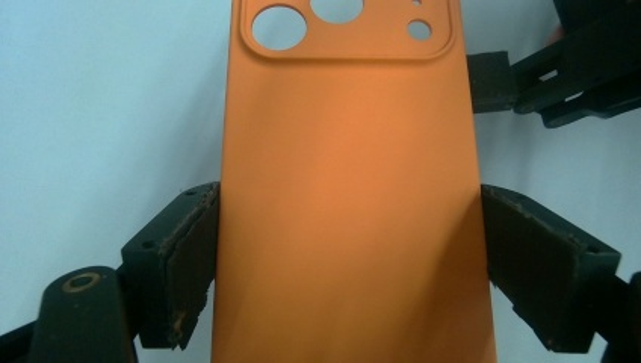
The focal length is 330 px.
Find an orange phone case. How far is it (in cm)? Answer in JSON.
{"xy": [353, 283], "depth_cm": 8.1}
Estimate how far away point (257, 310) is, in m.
0.08
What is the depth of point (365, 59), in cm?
8.9
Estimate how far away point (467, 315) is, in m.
0.08
